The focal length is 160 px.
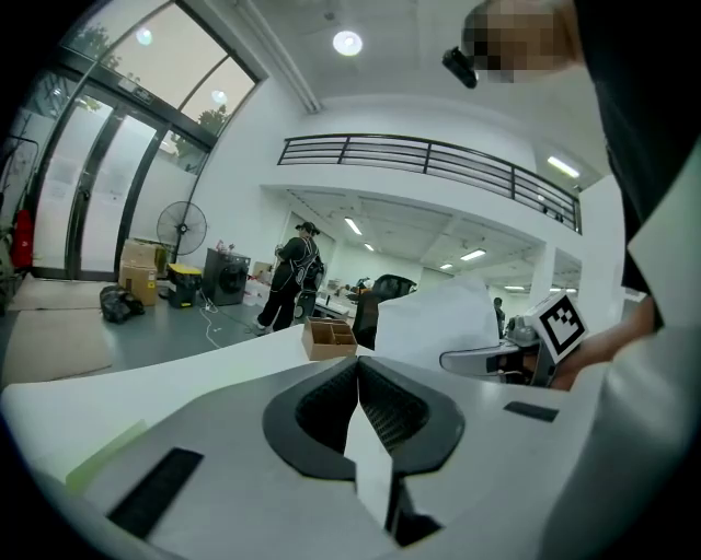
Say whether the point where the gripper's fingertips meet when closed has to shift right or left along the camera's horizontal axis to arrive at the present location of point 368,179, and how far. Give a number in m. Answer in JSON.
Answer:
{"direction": "right", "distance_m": 0.205}

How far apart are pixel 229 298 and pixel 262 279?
124.0 cm

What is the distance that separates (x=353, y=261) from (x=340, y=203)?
8.028ft

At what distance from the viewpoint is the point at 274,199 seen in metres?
3.459

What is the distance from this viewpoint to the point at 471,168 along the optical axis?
207.9cm

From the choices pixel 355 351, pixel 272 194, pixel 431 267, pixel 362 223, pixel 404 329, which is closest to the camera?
pixel 404 329

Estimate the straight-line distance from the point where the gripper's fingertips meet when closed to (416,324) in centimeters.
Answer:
16.8

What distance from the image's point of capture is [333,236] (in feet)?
19.398

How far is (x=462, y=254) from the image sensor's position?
402.6 cm

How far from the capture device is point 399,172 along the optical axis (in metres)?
2.229

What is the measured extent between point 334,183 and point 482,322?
113.71 inches

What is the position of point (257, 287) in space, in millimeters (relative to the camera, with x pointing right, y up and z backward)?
(-1806, -180, -2818)

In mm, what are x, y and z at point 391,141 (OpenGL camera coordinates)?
(657, 2447, -2436)

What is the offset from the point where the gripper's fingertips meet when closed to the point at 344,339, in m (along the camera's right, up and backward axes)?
(-0.053, -0.218, -0.582)

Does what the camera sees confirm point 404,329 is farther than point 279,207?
No

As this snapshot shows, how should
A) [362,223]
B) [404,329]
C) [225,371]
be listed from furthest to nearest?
[362,223], [225,371], [404,329]

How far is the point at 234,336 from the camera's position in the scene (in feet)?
5.487

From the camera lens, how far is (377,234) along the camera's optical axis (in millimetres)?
5029

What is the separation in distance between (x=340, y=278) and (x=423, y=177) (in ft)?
14.199

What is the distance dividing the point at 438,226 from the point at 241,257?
3.778m

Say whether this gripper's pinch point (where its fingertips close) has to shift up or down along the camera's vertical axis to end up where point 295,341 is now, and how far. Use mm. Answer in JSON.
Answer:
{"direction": "down", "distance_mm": 229}

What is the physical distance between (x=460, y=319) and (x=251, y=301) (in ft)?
10.877

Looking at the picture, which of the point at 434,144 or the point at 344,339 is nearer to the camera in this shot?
the point at 344,339

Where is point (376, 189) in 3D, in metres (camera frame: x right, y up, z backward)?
(0.323, 1.335, -2.322)

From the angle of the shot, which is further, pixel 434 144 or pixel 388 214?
pixel 388 214

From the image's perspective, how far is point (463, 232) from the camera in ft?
9.604

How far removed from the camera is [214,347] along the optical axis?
1310 millimetres
